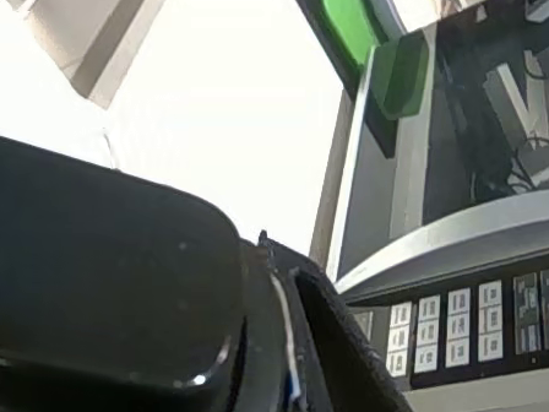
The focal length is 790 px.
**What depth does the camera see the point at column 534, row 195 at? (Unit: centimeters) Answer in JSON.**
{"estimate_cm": 56.4}

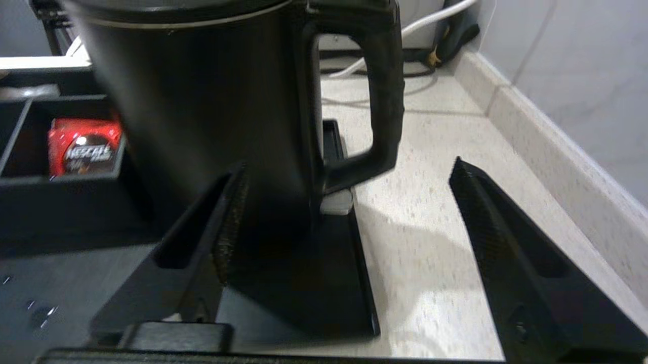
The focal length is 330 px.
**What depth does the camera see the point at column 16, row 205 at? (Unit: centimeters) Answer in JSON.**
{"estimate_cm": 22.9}

